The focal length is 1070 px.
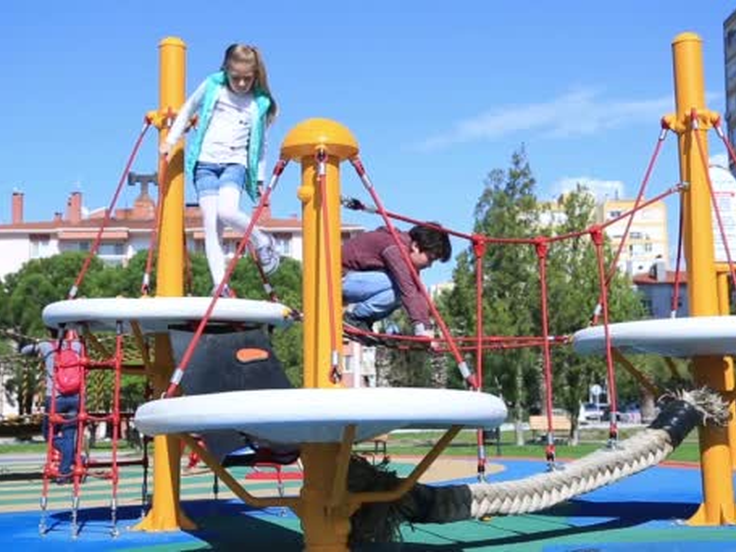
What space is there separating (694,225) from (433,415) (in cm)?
470

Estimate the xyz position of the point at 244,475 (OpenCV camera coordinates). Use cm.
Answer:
(-200, 323, 1732)

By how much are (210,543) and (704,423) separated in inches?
158

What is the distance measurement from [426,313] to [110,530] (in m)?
3.61

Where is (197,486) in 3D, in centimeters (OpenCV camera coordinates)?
(-237, 294, 1490)

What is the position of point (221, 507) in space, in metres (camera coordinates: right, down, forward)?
(-1.54, 2.44, 11.24)

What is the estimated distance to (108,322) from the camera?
303 inches

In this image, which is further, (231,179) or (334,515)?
(231,179)

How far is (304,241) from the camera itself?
5752 mm

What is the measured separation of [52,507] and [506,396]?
20.6 m

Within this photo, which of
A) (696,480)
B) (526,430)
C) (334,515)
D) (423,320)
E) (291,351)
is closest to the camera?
(334,515)

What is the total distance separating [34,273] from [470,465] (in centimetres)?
4888

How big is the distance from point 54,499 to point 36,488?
2478 mm

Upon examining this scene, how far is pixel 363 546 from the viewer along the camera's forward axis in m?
5.93

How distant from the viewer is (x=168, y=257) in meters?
8.88

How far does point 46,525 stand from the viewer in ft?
30.6

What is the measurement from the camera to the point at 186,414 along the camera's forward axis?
16.4 feet

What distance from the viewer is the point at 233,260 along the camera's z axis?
20.2ft

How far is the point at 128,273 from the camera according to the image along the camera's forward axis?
2431 inches

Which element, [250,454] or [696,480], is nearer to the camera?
[250,454]

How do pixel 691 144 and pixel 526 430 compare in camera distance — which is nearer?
pixel 691 144

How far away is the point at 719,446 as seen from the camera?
866cm

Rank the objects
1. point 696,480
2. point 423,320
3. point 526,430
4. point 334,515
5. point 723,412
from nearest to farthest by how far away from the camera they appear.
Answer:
point 334,515 < point 423,320 < point 723,412 < point 696,480 < point 526,430
